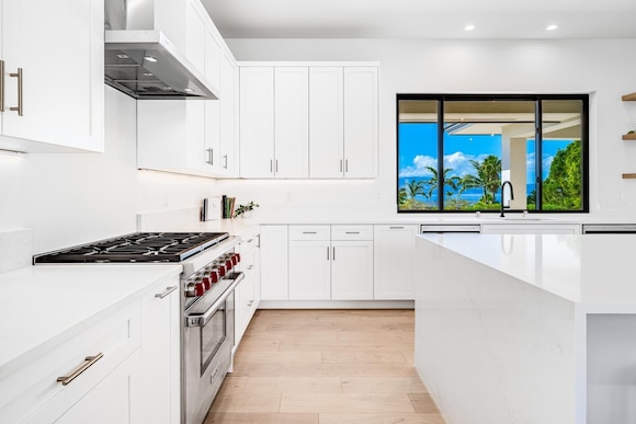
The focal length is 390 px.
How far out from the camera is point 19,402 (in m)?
0.74

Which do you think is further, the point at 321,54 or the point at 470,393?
the point at 321,54

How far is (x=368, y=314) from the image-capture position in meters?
3.85

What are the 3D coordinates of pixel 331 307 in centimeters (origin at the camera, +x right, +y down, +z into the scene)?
(14, 98, 403)

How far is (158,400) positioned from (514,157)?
15.0 ft

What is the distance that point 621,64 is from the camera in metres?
4.46

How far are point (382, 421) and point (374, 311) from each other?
76.8 inches

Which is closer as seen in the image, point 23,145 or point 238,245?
point 23,145

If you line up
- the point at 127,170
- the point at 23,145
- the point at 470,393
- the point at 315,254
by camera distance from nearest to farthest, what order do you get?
the point at 23,145, the point at 470,393, the point at 127,170, the point at 315,254

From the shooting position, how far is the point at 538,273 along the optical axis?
1.23m

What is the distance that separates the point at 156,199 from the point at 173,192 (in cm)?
31

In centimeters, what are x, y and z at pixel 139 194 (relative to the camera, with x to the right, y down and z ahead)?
(-120, -12, 264)

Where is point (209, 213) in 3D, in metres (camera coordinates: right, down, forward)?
(-1.05, 0.01, 3.82)

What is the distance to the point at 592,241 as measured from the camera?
2.07m

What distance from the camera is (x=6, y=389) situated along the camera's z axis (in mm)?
703

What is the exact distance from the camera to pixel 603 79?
447 centimetres

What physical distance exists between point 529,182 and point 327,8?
9.98 ft

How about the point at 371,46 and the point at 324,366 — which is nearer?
the point at 324,366

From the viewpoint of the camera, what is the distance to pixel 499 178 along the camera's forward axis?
15.1ft

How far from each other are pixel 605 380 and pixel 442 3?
11.4 ft

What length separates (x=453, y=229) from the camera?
12.8 ft

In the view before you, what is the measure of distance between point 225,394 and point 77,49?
1903 millimetres

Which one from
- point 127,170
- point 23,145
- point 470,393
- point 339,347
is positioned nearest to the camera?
point 23,145
